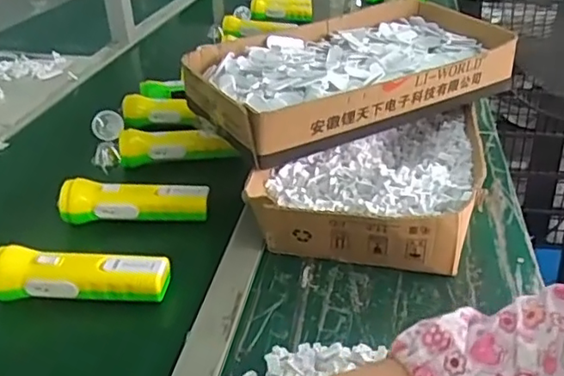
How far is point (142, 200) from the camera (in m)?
0.662
